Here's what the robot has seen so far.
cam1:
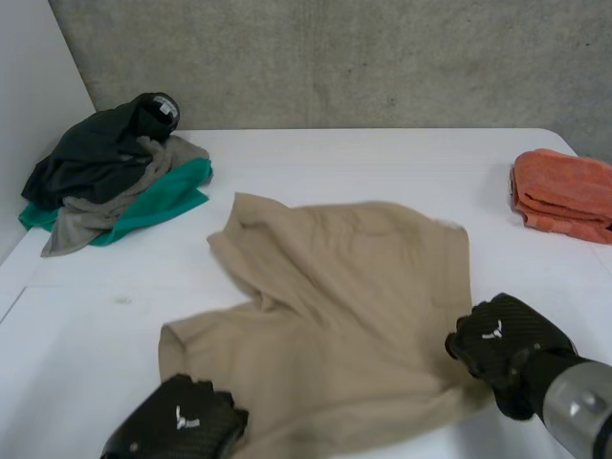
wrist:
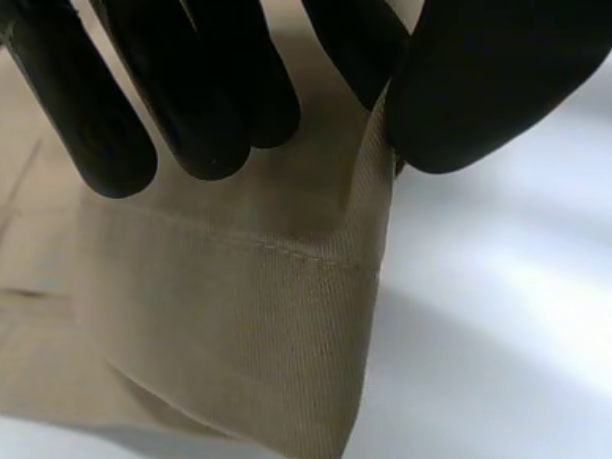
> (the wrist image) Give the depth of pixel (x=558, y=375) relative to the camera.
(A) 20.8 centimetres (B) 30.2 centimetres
(A)
